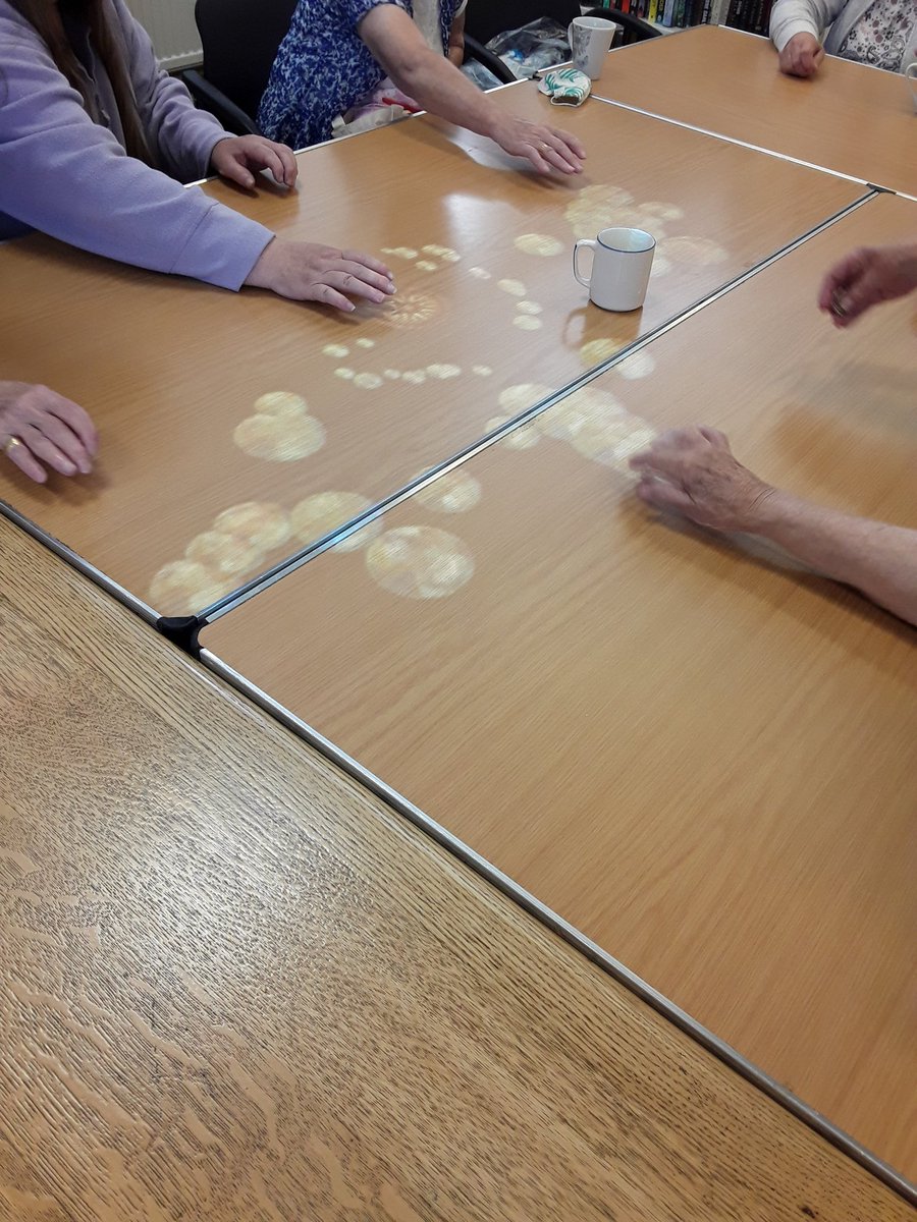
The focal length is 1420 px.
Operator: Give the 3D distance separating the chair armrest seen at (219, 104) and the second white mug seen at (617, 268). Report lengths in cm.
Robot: 97
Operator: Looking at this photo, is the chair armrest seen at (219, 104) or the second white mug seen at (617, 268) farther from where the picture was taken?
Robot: chair armrest
